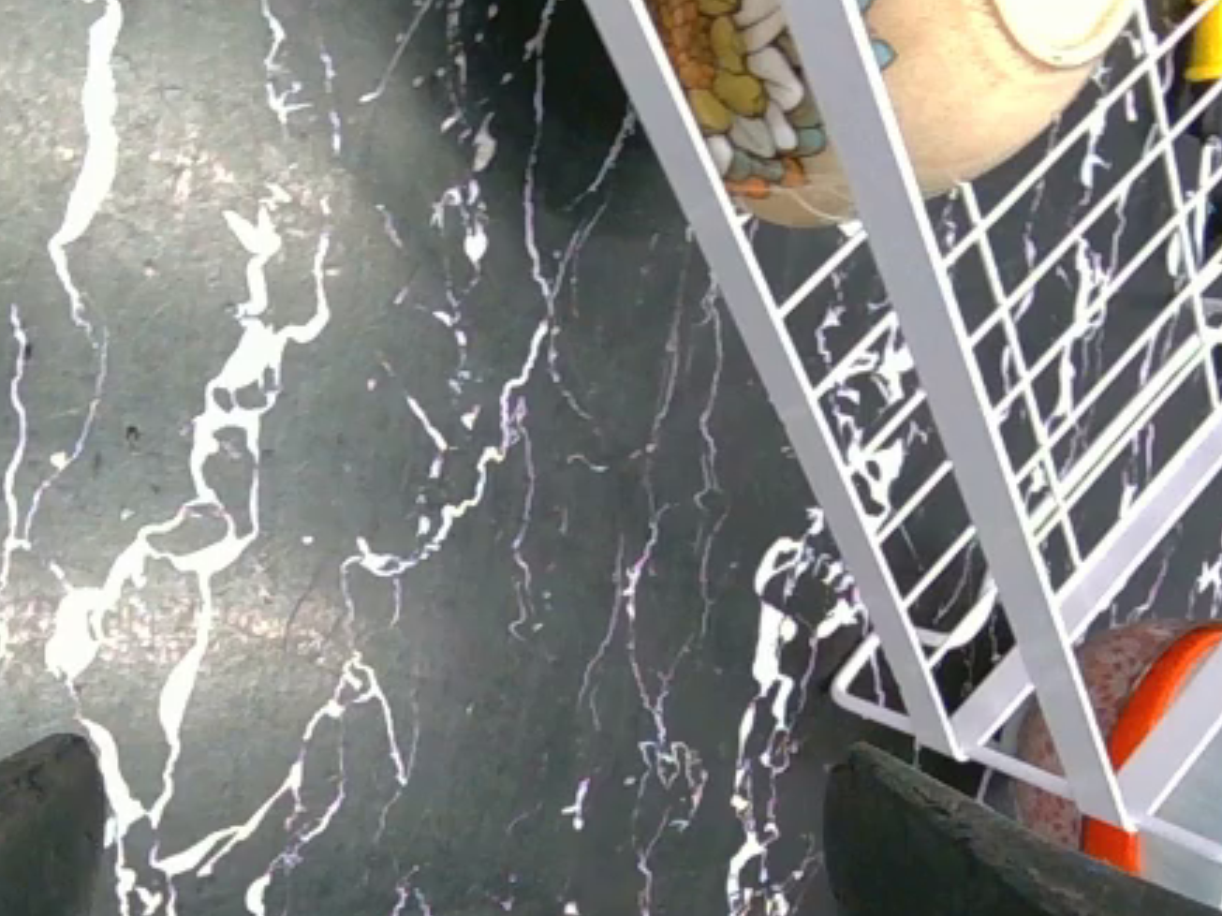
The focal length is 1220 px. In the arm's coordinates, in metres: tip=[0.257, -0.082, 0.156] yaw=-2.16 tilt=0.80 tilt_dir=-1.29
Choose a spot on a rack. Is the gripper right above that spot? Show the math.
Rack: pixel (967, 484)
Going straight down, the gripper lands at: (101, 528)
Error right in the image ≈ 0.158 m
Error up in the image ≈ 0.010 m
Image right, in the arm's axes = (cos(yaw), sin(yaw)) = (cos(-2.16), sin(-2.16)) = (-0.556, -0.831)
Image up, in the arm's axes = (-sin(yaw), cos(yaw)) = (0.831, -0.556)
Move = error right × image right + error up × image up = 0.158 × (-0.556, -0.831) + 0.010 × (0.831, -0.556) = (-0.080, -0.137) m
Target = tip + move = (0.257, -0.082) + (-0.080, -0.137) = (0.177, -0.219) m
Distance to move = √((-0.080)² + (-0.137)²) = 0.159 m
Lined up (within 0.02 m)? 0.159 ≥ 0.02, so no
